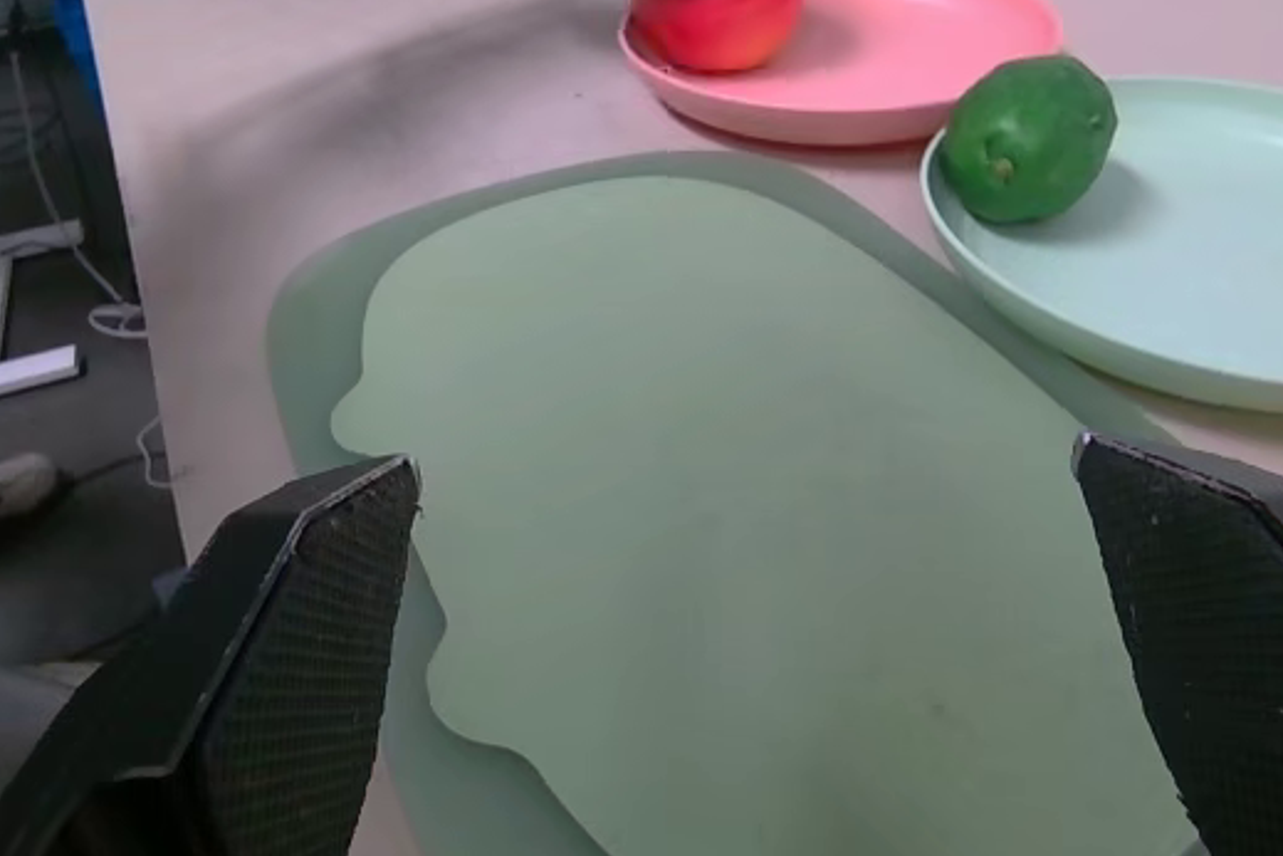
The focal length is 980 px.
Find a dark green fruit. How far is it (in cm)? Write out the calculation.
Position in the image: (1027, 142)
Edge pixels: (964, 205), (1093, 75)
Span in the image = √((1093 - 964)² + (205 - 75)²) = 183 px
Real span ≈ 5.7 cm
Distance = focal length × real span / span in the image = 980 × 5.7 / 183 = 30.5 cm
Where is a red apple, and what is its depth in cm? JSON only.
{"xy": [735, 23], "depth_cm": 41.0}
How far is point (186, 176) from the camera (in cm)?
40.3
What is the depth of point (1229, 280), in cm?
30.8
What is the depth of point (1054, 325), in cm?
27.8
